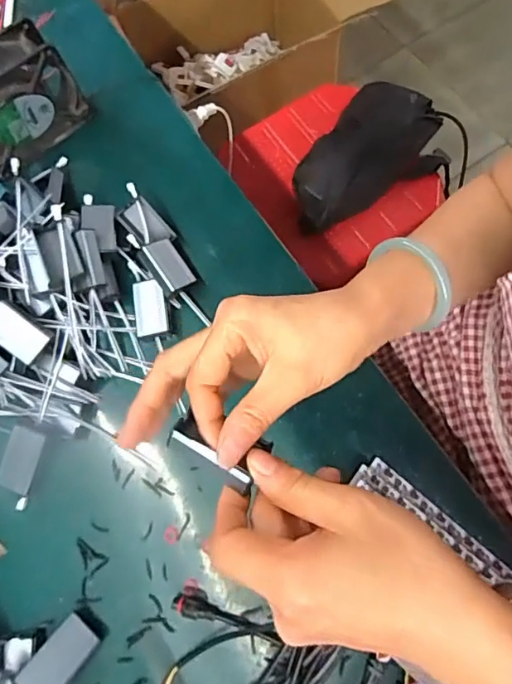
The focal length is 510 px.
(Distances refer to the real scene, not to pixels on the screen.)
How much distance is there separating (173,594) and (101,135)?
42.1cm

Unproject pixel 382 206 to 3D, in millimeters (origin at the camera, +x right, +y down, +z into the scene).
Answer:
(184, -205, 707)

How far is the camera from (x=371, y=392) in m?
0.429

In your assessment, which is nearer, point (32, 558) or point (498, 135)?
point (32, 558)

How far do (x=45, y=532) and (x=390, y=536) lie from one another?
1.011 feet

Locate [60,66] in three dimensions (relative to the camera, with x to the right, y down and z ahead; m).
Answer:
(-0.175, -0.252, 0.424)

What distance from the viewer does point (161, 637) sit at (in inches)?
16.87

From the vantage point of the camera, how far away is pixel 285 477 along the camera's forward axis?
0.277m

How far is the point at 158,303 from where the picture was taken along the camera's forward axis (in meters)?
0.450

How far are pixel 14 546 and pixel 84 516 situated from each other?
0.057m

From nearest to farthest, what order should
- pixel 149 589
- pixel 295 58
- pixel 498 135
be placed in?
1. pixel 149 589
2. pixel 295 58
3. pixel 498 135

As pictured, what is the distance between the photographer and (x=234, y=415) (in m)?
0.285

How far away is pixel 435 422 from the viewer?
50.6 centimetres

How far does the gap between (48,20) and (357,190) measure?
1.447ft

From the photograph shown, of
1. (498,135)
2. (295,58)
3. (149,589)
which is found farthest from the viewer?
(498,135)

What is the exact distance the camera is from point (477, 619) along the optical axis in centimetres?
24.1

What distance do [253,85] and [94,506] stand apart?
0.726m

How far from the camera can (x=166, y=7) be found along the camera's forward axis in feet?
3.350

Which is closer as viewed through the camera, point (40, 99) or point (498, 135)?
point (40, 99)

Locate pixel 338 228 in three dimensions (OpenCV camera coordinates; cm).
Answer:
(11.9, -17.3, 70.8)

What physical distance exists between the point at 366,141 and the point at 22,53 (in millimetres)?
435

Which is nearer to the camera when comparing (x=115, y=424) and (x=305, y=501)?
(x=305, y=501)

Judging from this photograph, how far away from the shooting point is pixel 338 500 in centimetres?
26.2
